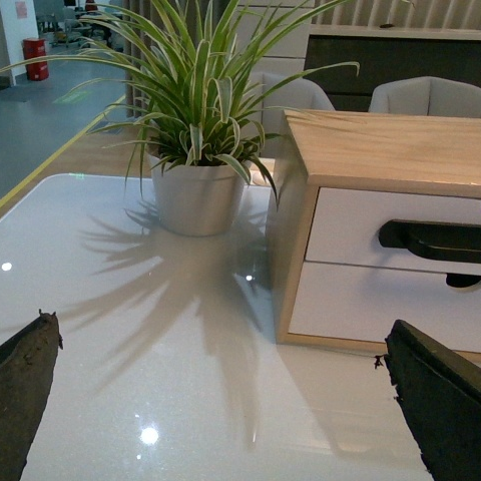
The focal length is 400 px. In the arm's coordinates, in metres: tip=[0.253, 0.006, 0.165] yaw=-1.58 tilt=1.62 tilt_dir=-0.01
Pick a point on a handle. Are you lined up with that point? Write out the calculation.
Handle: at (438, 241)
Spot straight below the gripper: below the picture
Error right in the picture: about 0.218 m
Error up in the picture: about 0.231 m
Picture right, in the arm's axes = (cos(yaw), sin(yaw)) = (cos(-1.58), sin(-1.58)) = (-0.009, -1.000)
Picture up, in the arm's axes = (-sin(yaw), cos(yaw)) = (1.000, -0.009)
Move = error right * picture right + error up * picture up = 0.218 * (-0.009, -1.000) + 0.231 * (1.000, -0.009) = (0.229, -0.220) m
Goal = tip + move = (0.253, 0.006) + (0.229, -0.220) = (0.482, -0.214) m
Distance to move = sqrt(0.229^2 + (-0.220)^2) = 0.318 m
Lined up (within 0.02 m)? 0.318 >= 0.02, so no
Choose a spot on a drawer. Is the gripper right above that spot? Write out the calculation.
Drawer: at (349, 219)
Spot straight below the gripper: below the picture
Error right in the picture: about 0.149 m
Error up in the picture: about 0.260 m
Picture right, in the arm's axes = (cos(yaw), sin(yaw)) = (cos(-1.58), sin(-1.58)) = (-0.009, -1.000)
Picture up, in the arm's axes = (-sin(yaw), cos(yaw)) = (1.000, -0.009)
Move = error right * picture right + error up * picture up = 0.149 * (-0.009, -1.000) + 0.260 * (1.000, -0.009) = (0.259, -0.151) m
Goal = tip + move = (0.253, 0.006) + (0.259, -0.151) = (0.512, -0.145) m
Distance to move = sqrt(0.259^2 + (-0.151)^2) = 0.300 m
Lined up (within 0.02 m)? 0.300 >= 0.02, so no
